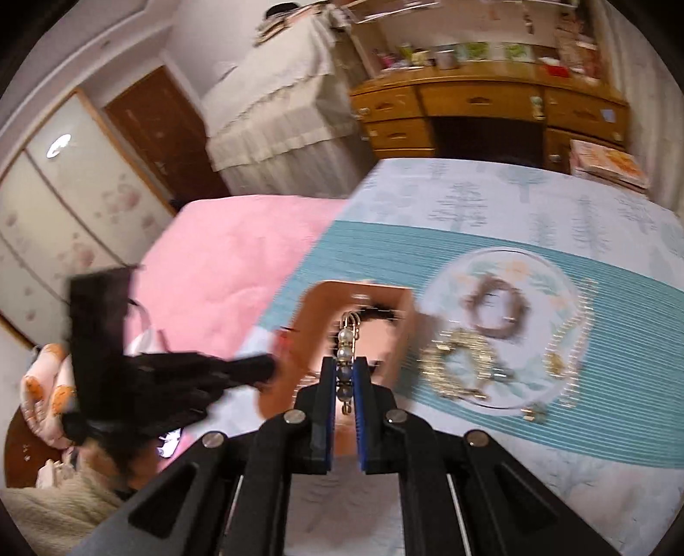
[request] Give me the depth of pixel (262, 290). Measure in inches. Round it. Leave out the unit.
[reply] 26
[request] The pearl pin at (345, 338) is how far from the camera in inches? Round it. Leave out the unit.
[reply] 5
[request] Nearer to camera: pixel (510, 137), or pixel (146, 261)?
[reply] pixel (510, 137)
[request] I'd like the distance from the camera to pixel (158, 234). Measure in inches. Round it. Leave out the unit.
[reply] 84
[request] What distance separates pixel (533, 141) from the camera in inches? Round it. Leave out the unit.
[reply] 28
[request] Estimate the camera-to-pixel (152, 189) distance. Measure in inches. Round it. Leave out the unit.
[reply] 77
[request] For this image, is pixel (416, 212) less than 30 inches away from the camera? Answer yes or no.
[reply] yes
